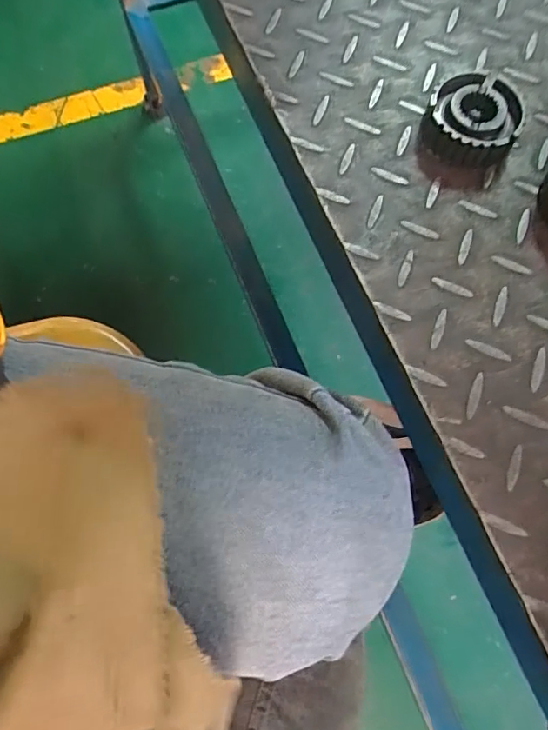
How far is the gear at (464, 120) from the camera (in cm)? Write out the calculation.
Endpoints: (420, 121), (523, 120)
Real size ≈ 6.2 cm
Size in the image = √((523 − 420)² + (121 − 120)²) = 103 px
Focal length ≈ 510 px
Distance from the camera = focal length × real size / size in the image = 510 × 6.2 / 103 = 30.7 cm
